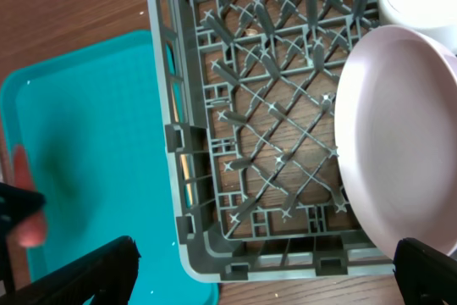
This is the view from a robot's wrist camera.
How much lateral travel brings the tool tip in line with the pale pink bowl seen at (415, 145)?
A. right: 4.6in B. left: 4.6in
A.
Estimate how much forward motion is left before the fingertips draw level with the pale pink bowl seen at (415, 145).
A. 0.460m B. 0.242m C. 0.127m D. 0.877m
C.
